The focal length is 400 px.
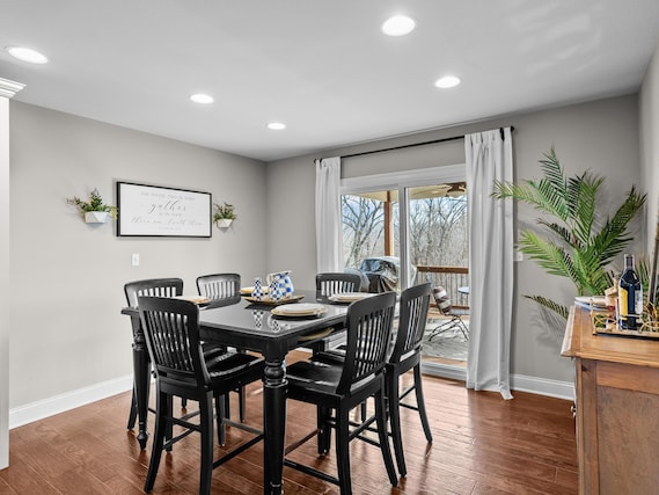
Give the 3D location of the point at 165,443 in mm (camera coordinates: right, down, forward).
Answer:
(-978, 1167, 2420)

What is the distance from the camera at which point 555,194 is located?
3.06 meters

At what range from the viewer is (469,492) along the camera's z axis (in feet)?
6.72

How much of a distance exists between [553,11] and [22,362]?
409 cm

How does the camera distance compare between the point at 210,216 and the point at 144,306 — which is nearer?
the point at 144,306

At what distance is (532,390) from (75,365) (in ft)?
12.5

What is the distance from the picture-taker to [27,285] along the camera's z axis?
3095 millimetres

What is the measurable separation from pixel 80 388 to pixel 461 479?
3034 mm

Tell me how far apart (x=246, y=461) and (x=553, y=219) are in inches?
114

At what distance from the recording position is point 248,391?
3.54 metres

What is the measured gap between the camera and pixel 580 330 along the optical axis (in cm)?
168

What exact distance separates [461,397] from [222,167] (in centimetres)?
344

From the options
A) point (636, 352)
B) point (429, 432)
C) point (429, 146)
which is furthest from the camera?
point (429, 146)

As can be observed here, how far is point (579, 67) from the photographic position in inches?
98.2

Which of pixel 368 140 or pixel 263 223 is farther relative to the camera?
pixel 263 223

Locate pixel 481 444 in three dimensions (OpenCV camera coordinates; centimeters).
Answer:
(98, 126, 253)

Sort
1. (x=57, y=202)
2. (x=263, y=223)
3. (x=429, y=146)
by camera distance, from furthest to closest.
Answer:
(x=263, y=223) → (x=429, y=146) → (x=57, y=202)

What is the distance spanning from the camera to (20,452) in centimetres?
259

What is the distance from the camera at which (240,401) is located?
290 cm

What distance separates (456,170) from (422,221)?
61 centimetres

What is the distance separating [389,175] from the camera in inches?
163

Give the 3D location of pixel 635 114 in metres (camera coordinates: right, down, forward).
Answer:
(2.29, -1.00, 2.92)
